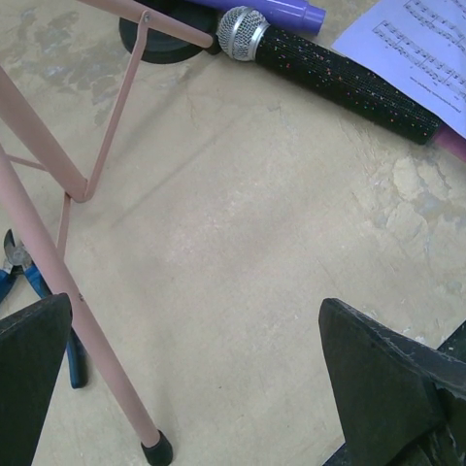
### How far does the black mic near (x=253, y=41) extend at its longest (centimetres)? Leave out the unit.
23.0

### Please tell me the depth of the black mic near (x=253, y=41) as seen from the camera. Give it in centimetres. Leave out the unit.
41.0

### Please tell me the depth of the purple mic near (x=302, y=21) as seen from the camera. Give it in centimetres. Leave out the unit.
42.5

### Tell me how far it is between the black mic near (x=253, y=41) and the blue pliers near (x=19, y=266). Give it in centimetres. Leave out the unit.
30.5

